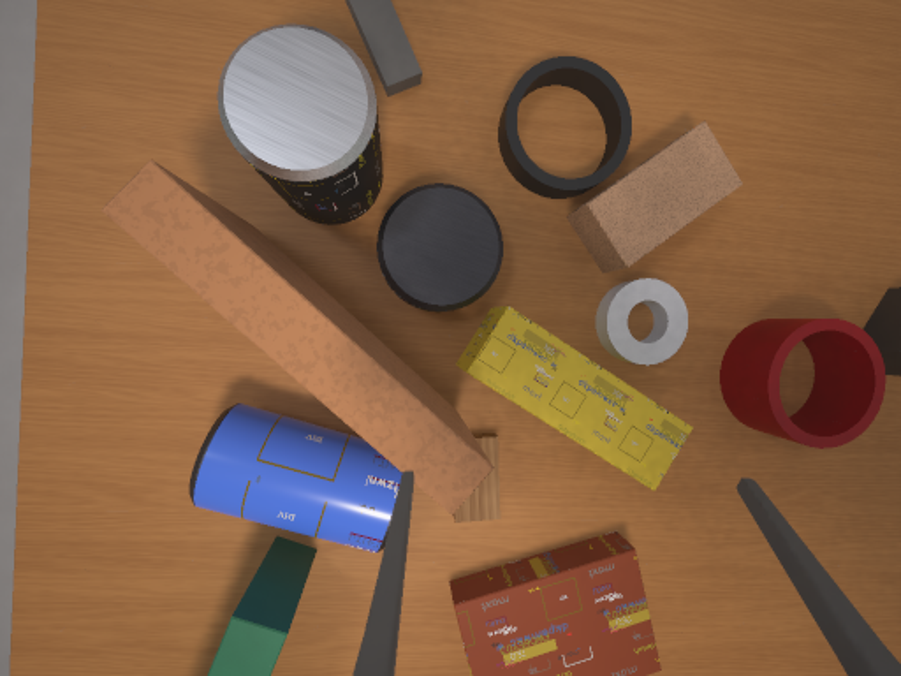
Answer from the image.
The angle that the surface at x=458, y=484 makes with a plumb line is 90°.
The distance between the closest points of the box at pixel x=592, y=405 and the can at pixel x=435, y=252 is 0.014m.
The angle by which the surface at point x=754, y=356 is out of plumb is 0°.
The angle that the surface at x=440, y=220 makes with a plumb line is 90°.
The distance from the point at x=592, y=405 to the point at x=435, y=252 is 0.143m.
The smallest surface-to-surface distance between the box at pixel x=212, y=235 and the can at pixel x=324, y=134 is 0.027m.
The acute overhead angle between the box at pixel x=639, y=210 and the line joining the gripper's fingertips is 36°.
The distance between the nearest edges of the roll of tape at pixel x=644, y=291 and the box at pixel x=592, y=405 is 0.021m.
